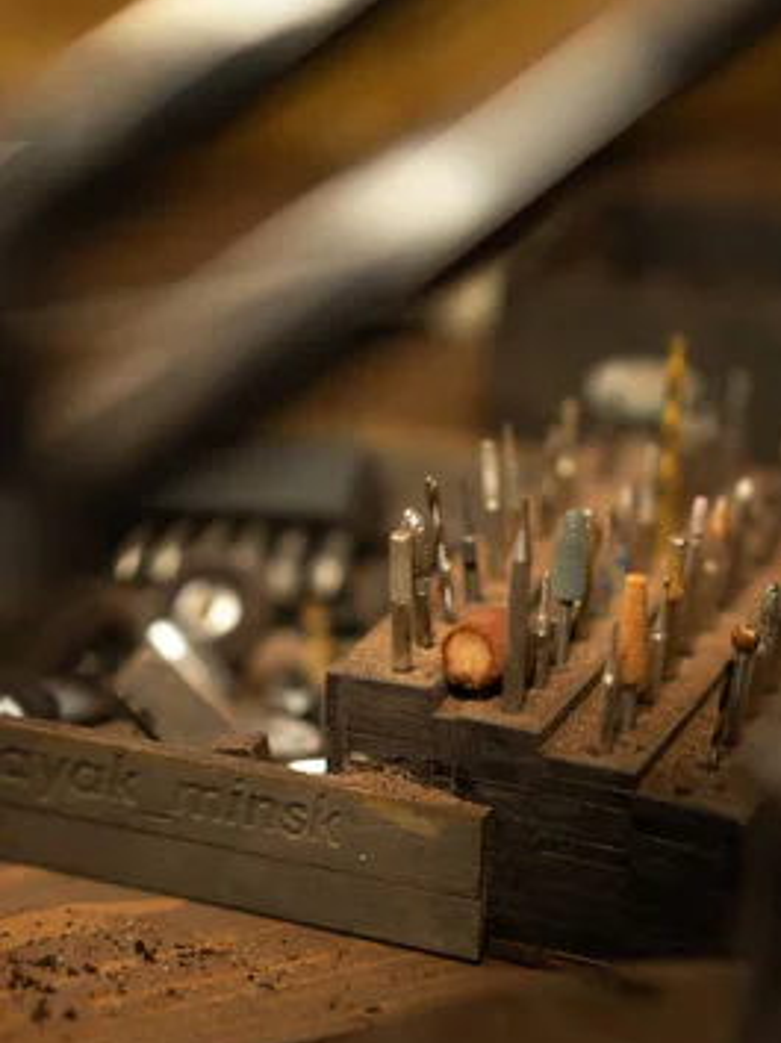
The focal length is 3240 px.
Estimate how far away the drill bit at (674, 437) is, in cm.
38.7
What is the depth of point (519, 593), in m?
0.34
